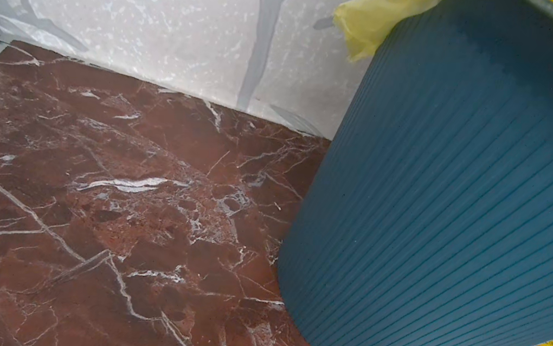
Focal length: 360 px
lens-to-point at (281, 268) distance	0.38 m
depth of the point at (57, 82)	0.46 m
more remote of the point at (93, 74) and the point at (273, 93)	The point at (273, 93)
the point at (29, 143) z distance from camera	0.38 m
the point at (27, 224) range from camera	0.31 m
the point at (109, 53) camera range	0.54 m
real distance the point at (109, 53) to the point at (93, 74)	0.06 m
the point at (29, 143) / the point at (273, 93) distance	0.34 m
